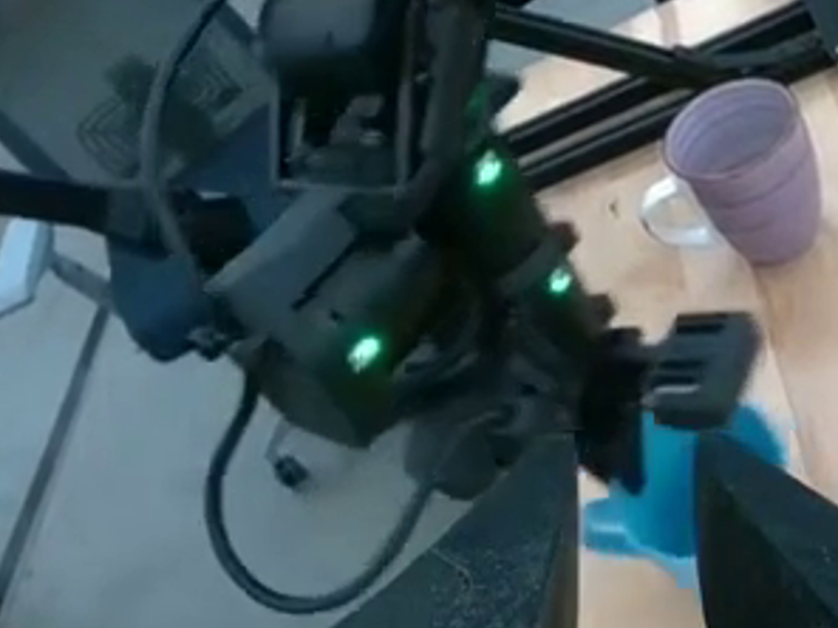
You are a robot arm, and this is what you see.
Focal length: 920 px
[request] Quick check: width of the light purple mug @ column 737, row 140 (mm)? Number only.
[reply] 99
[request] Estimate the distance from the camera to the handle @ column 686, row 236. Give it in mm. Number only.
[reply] 610
